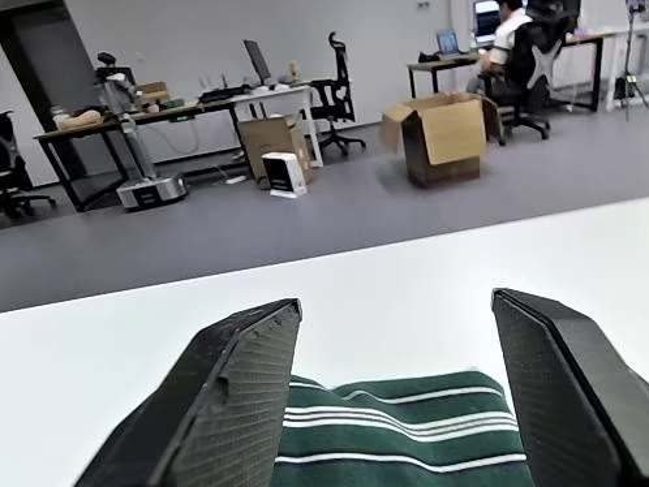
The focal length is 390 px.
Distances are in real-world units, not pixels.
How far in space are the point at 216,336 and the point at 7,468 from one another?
0.371 meters

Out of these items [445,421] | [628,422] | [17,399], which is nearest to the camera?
[628,422]

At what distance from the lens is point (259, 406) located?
0.076 meters

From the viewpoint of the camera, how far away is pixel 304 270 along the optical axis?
48.3cm

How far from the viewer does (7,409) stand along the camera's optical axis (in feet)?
1.252

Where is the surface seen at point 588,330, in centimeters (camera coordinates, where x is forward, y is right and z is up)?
(6.3, 4.6, -1.5)

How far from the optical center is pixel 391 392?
0.270m

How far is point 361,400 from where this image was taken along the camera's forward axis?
0.265 metres

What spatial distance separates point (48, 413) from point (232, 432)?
0.397 m

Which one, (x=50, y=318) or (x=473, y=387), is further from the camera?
(x=50, y=318)

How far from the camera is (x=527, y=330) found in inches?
2.88

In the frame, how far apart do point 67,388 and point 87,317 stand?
13.2 centimetres

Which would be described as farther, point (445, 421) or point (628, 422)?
point (445, 421)

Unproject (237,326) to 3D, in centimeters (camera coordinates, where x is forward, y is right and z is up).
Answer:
(7.7, -1.7, -1.6)

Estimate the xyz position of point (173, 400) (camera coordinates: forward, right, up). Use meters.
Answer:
(0.060, -0.023, -0.024)

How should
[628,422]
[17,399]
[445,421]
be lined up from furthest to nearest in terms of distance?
[17,399] → [445,421] → [628,422]

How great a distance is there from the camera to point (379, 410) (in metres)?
0.254

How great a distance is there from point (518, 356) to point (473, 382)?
208mm

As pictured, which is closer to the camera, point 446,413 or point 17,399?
point 446,413

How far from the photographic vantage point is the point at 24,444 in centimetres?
33.5

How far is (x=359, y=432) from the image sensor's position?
0.767 feet

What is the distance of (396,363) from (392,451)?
0.088 meters

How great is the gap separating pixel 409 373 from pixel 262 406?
235 millimetres
